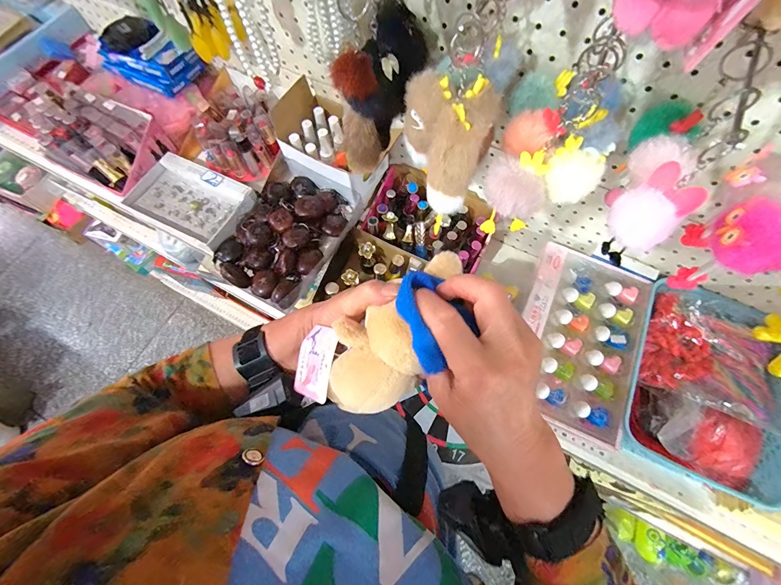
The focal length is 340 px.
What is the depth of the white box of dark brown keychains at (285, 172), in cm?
53.4
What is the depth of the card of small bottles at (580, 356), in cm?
51.6
